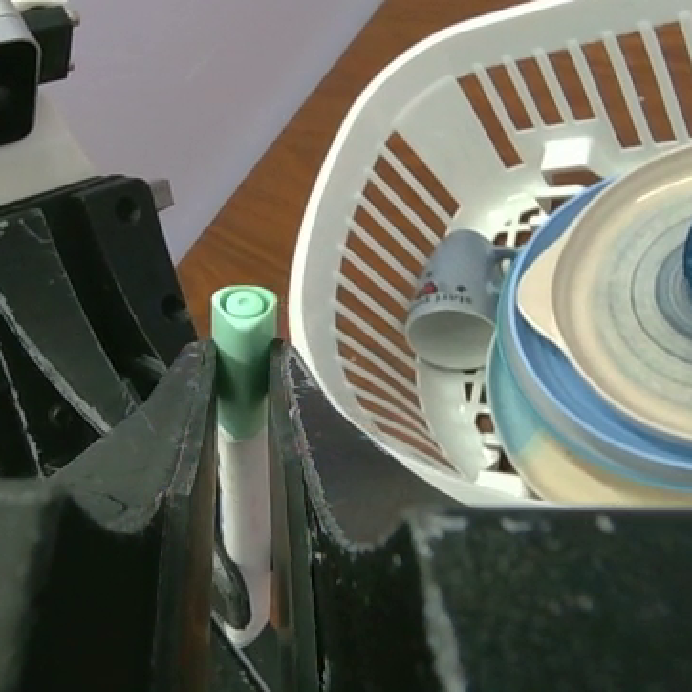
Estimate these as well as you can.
1. Which way should the small green pen cap at (241, 324) slide to reach the farther side edge of the photo, right or left?
right
2. If the camera pans right, does the small green pen cap at (241, 324) leave the frame later or earlier than whatever is at the centre right now?
earlier
